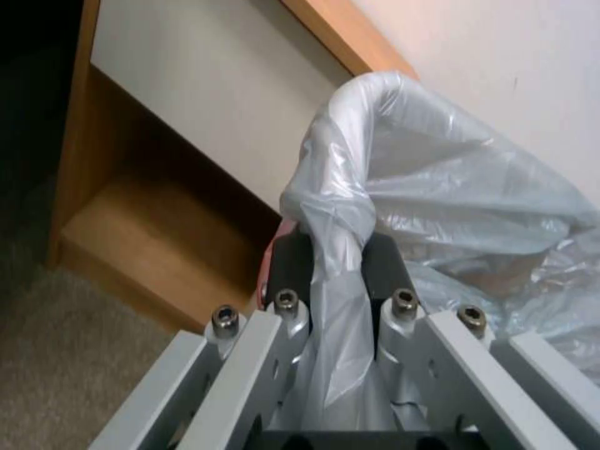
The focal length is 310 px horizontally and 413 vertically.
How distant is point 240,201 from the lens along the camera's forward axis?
2.245 feet

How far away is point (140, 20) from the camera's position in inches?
11.21

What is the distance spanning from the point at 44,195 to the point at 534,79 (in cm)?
89.3

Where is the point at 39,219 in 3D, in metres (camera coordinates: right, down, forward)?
(-0.411, -0.005, 0.474)

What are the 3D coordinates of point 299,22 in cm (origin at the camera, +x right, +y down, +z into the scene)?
(-0.1, -13.2, 26.5)

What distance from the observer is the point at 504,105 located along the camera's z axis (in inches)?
24.00

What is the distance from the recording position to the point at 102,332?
44.9cm

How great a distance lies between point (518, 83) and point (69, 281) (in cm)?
83.3

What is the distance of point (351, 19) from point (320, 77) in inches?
6.14

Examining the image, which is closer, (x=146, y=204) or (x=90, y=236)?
(x=90, y=236)

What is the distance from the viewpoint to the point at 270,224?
702 mm

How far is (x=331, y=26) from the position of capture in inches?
10.15

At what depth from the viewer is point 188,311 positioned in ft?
1.557

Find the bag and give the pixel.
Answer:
[349, 206]

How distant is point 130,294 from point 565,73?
2.732 feet

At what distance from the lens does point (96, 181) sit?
0.464 meters

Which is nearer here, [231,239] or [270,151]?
[270,151]

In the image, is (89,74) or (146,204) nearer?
(89,74)
